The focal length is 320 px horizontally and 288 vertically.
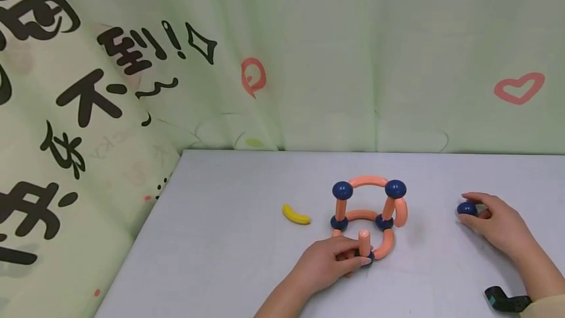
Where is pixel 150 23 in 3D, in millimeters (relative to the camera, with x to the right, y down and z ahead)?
(-235, -271, 589)

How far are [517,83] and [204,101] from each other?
635 millimetres

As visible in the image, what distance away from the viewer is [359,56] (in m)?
0.564

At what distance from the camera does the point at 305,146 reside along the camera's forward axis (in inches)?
30.41

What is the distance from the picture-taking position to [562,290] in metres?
0.429

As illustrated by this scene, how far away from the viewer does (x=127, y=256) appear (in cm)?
69.5

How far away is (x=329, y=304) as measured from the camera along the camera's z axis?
1.787ft

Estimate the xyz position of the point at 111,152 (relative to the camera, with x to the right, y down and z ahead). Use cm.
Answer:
(-32.8, -1.6, 65.9)

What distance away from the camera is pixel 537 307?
428 millimetres

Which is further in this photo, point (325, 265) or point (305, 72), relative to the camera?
point (305, 72)

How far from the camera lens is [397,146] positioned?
0.715 m

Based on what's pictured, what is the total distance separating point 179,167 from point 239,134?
171 millimetres

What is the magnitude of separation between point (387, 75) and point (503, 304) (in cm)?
45.5

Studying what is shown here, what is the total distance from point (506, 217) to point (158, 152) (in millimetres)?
704

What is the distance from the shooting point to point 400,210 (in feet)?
1.673

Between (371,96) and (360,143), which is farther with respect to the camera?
(360,143)

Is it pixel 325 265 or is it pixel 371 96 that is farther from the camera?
pixel 371 96

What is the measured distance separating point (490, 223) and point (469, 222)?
4.9 centimetres

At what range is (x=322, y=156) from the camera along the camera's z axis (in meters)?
0.766

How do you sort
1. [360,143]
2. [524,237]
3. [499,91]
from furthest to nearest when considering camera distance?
1. [360,143]
2. [499,91]
3. [524,237]

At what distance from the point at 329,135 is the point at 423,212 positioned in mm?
273

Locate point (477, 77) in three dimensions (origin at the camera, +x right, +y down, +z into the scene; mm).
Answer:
(361, -167, 554)

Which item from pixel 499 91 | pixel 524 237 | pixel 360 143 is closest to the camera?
pixel 524 237
